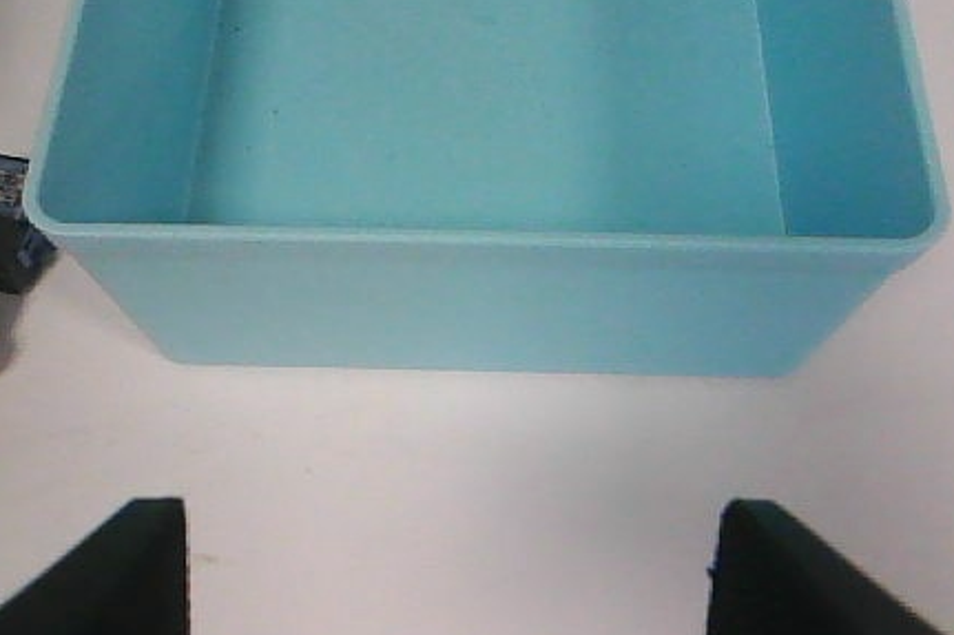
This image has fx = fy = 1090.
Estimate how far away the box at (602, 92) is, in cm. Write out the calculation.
True span ≈ 23.1 cm
Edge pixels: (56, 92), (919, 92)
Span in pixels = 919 − 56 = 863 px
Depth = focal length × true span ÷ span in pixels = 1090 × 23.1 ÷ 863 = 29.2 cm
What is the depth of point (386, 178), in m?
0.40
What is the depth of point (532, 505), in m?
0.35
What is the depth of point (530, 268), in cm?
28.8
